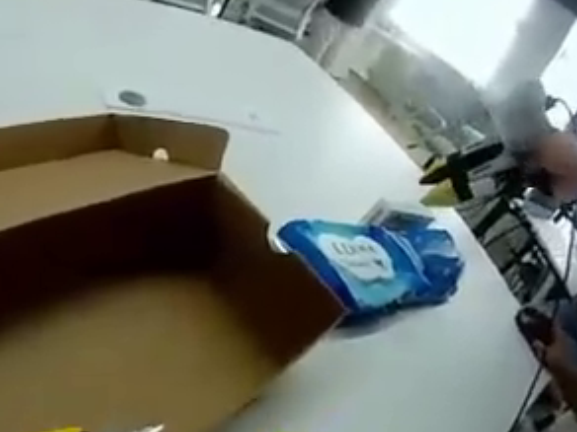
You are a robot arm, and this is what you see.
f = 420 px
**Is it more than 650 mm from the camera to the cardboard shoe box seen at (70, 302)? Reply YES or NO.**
NO

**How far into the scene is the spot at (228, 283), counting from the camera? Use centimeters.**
34.8 cm

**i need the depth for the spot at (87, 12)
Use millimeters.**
710 mm

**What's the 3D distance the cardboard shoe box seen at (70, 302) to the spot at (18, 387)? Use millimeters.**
79 mm

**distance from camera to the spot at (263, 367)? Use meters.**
0.324 m

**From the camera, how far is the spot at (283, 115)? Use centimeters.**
74.0 cm

